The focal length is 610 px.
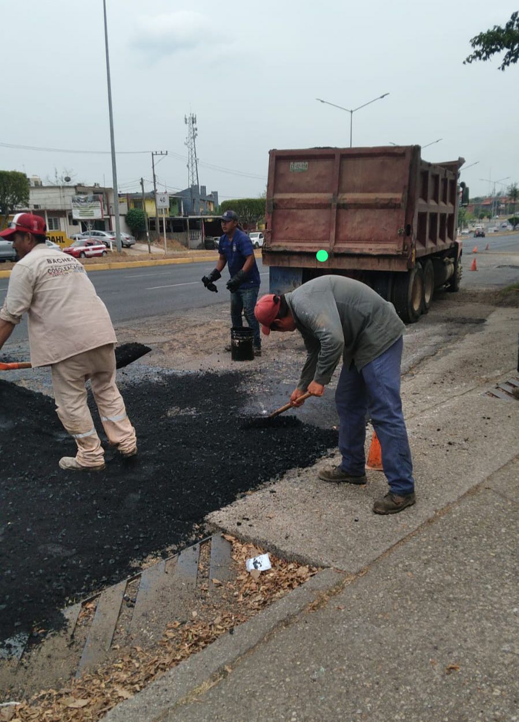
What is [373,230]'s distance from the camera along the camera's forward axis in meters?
8.87

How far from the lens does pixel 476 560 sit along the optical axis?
3057 mm

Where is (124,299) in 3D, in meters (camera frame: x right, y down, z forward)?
(-3.06, -1.39, 13.73)

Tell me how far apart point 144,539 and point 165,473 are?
2.58 feet

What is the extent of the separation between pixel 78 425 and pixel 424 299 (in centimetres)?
809

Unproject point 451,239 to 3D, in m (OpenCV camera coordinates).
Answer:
(3.99, -2.53, 12.59)

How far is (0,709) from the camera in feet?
7.59

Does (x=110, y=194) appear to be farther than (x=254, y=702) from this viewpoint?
Yes

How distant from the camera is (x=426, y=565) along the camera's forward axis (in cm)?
301

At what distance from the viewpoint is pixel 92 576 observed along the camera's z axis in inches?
121

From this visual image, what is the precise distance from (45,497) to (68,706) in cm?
165

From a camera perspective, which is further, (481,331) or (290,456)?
(481,331)

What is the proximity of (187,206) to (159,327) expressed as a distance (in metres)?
68.9

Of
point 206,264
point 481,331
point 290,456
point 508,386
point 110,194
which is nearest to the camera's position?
point 290,456

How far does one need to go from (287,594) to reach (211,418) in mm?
2680

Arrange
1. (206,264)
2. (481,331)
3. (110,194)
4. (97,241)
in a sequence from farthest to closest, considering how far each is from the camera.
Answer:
(110,194) → (97,241) → (206,264) → (481,331)

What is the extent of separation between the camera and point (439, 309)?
38.8ft

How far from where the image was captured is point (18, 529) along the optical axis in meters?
3.43

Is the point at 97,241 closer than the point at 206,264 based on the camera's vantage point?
No

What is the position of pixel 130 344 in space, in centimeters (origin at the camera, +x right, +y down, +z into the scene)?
(-131, -16, 614)

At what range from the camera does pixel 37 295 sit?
13.1 ft

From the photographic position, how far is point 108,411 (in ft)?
14.3

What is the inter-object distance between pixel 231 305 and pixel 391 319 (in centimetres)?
448
